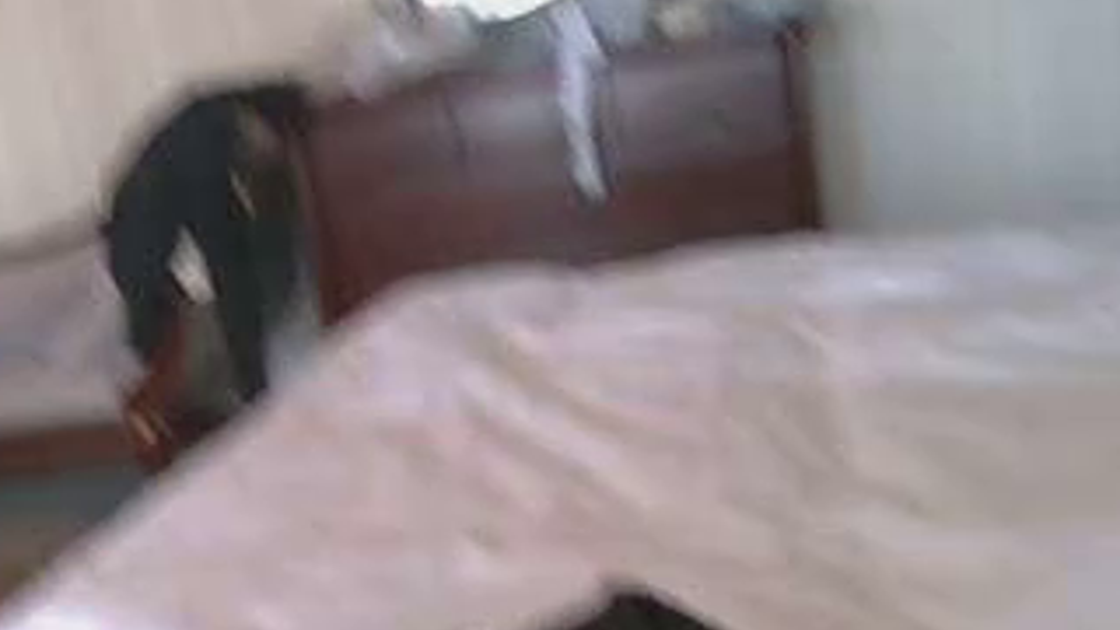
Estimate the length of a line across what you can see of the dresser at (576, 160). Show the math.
Real size: about 113.4 cm
Endpoints: (306, 212), (805, 117)
Apparent size = sqrt((805 - 306)^2 + (212 - 117)^2) = 508 px
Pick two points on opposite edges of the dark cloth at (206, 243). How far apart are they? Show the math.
Real size: about 44.3 cm
Endpoints: (106, 243), (292, 243)
Apparent size = 292 - 106 = 186 px
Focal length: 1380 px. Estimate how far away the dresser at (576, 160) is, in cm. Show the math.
Distance from the camera = focal length * real size / apparent size = 1380 * 113.4 / 508 = 308.1 cm
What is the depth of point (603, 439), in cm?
94.7
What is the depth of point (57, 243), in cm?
395.0
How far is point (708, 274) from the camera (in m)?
1.50
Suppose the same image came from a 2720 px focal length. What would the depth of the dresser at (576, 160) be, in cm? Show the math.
Distance from the camera = focal length * real size / apparent size = 2720 * 113.4 / 508 = 607.2 cm
